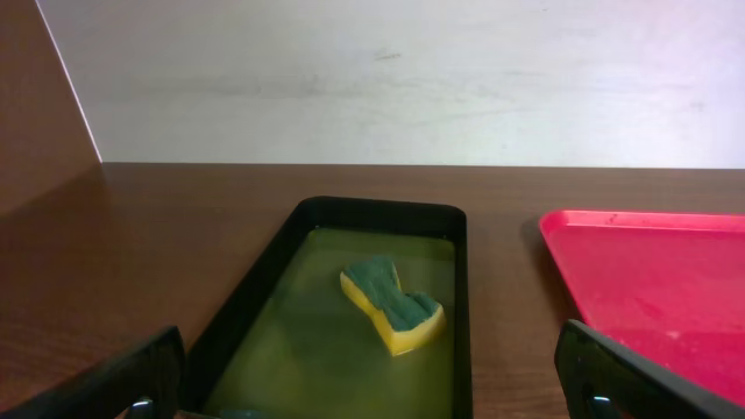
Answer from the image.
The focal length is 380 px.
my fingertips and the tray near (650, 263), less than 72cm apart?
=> yes
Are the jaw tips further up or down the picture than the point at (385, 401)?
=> In the picture, the jaw tips appear further up.
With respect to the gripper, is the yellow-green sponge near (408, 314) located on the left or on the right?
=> Relative to the gripper, the yellow-green sponge near (408, 314) is on the right.
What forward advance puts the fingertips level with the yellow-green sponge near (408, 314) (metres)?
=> To be level with the yellow-green sponge near (408, 314), the gripper must still advance 0.16m.
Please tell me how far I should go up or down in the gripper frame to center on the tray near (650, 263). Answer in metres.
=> The TCP, moving up or down in the end effector's frame to center on the tray near (650, 263), needs to go 0.14m down.
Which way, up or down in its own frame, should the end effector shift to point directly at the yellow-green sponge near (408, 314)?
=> For pointing at the yellow-green sponge near (408, 314), the required vertical shift in the gripper's frame is down.
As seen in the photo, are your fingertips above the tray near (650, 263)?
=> No.
